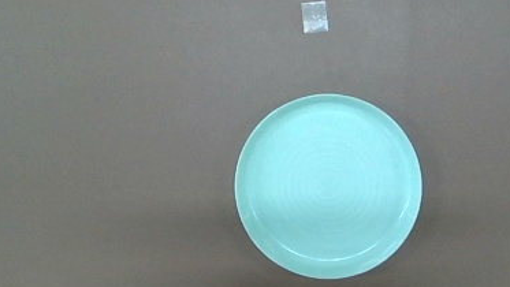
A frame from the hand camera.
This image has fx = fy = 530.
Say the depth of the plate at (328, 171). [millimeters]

Around 533mm

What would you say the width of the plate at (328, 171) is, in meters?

Around 0.184m

